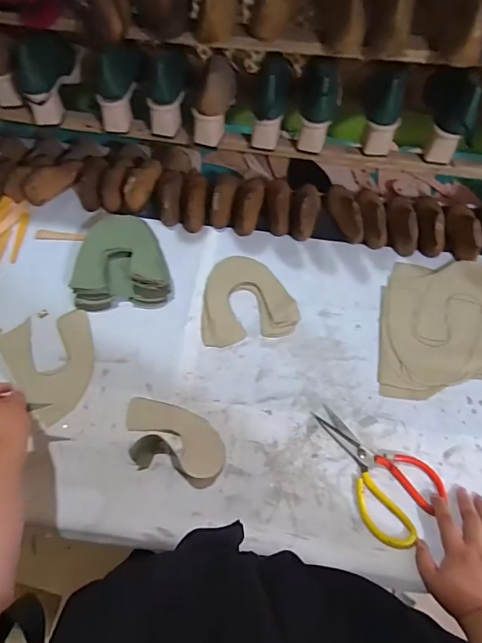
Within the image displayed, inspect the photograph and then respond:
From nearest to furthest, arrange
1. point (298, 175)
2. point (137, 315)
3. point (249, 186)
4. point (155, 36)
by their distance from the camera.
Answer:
point (155, 36) → point (137, 315) → point (249, 186) → point (298, 175)

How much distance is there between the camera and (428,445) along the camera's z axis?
66.1 centimetres

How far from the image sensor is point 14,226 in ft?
2.766

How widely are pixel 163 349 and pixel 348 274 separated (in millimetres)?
367

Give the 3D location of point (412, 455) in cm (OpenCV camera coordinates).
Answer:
(25.8, 20.3, 65.1)

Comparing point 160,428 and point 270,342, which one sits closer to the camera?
point 160,428

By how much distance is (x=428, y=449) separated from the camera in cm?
65.8

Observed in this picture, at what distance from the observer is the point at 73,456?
2.117ft

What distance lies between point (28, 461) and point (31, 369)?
0.498 feet

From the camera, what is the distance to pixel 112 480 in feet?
2.069

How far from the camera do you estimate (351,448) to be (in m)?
0.651

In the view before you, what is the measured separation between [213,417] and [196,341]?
13.7cm

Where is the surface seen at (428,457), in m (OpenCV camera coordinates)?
(0.284, 0.206, 0.654)

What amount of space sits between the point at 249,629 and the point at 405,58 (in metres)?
0.708

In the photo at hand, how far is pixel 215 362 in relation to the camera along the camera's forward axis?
723 millimetres

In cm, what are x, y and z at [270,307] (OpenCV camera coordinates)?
(5.2, -2.4, 76.2)

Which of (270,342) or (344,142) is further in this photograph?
(344,142)

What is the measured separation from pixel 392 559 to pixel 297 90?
0.784 metres

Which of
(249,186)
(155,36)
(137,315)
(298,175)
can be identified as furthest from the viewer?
(298,175)

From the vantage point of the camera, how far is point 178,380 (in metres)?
0.708

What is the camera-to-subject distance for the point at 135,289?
0.750m

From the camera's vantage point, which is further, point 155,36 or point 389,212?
point 389,212

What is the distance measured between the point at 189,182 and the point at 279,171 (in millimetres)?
324
